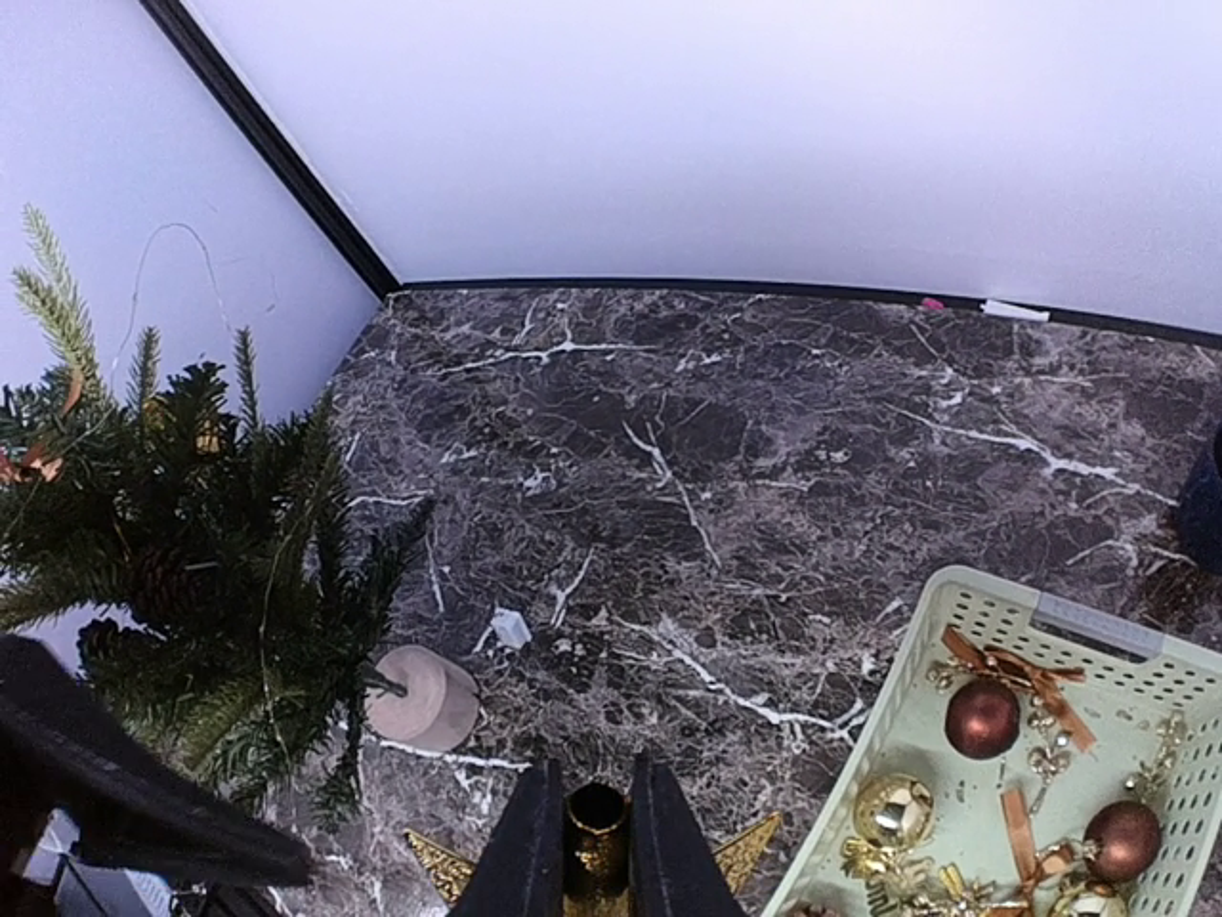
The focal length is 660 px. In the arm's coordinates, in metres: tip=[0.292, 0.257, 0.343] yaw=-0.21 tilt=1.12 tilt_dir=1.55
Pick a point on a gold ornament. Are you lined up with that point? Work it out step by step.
Gold ornament: at (892, 810)
Where the gripper would land if it went straight down: (789, 844)
Offset right in the picture: about 0.064 m
Offset up in the picture: about 0.008 m
Picture right, in the arm's axes = (cos(yaw), sin(yaw)) = (cos(-0.21), sin(-0.21)) = (0.978, -0.208)
Picture up, in the arm's axes = (-sin(yaw), cos(yaw)) = (0.208, 0.978)
Move = offset right * picture right + offset up * picture up = 0.064 * (0.978, -0.208) + 0.008 * (0.208, 0.978) = (0.064, -0.005) m
New position = tip + move = (0.292, 0.257) + (0.064, -0.005) = (0.356, 0.252) m
Length of the move = sqrt(0.064^2 + (-0.005)^2) = 0.064 m
Lined up (within 0.02 m)? 0.064 >= 0.02, so no
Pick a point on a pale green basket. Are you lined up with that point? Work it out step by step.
Pale green basket: at (1127, 696)
Where the gripper would land if it went straight down: (789, 844)
Offset right in the picture: about 0.230 m
Offset up in the picture: about 0.042 m
Picture right, in the arm's axes = (cos(yaw), sin(yaw)) = (cos(-0.21), sin(-0.21)) = (0.978, -0.208)
Picture up, in the arm's axes = (-sin(yaw), cos(yaw)) = (0.208, 0.978)
Move = offset right * picture right + offset up * picture up = 0.230 * (0.978, -0.208) + 0.042 * (0.208, 0.978) = (0.234, -0.007) m
New position = tip + move = (0.292, 0.257) + (0.234, -0.007) = (0.526, 0.250) m
Length of the move = sqrt(0.234^2 + (-0.007)^2) = 0.234 m
Lined up (within 0.02 m)? 0.234 >= 0.02, so no
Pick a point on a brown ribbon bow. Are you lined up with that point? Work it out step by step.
Brown ribbon bow: at (999, 663)
Where the gripper would land if it went straight down: (789, 844)
Offset right in the picture: about 0.148 m
Offset up in the picture: about 0.087 m
Picture right, in the arm's axes = (cos(yaw), sin(yaw)) = (cos(-0.21), sin(-0.21)) = (0.978, -0.208)
Picture up, in the arm's axes = (-sin(yaw), cos(yaw)) = (0.208, 0.978)
Move = offset right * picture right + offset up * picture up = 0.148 * (0.978, -0.208) + 0.087 * (0.208, 0.978) = (0.163, 0.054) m
New position = tip + move = (0.292, 0.257) + (0.163, 0.054) = (0.455, 0.311) m
Length of the move = sqrt(0.163^2 + 0.054^2) = 0.172 m
Lined up (within 0.02 m)? 0.172 >= 0.02, so no
